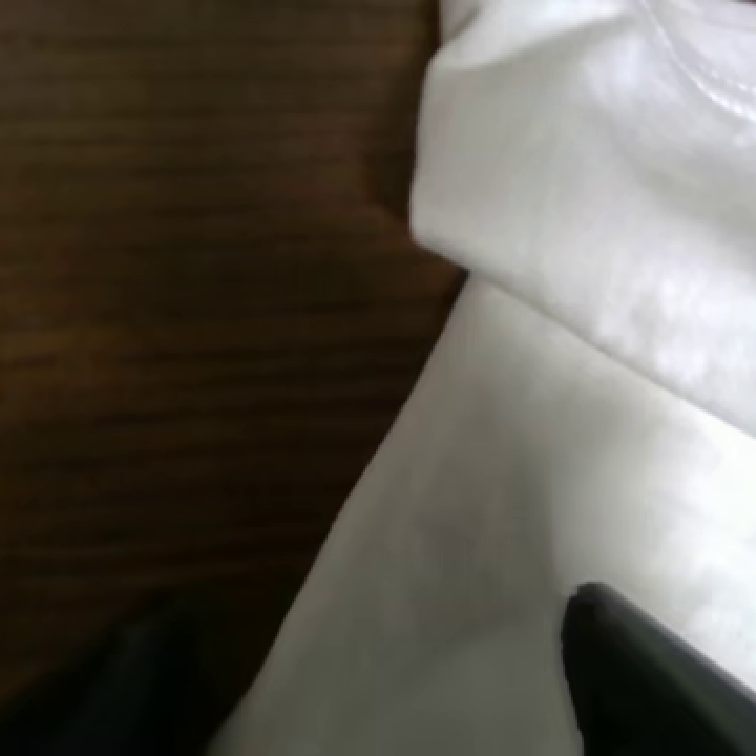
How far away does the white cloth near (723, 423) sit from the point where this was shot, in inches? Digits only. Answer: 4
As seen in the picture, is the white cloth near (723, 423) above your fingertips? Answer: yes
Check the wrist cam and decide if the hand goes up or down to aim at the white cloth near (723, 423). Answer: up
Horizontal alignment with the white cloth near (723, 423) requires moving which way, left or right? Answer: right
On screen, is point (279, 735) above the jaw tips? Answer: no
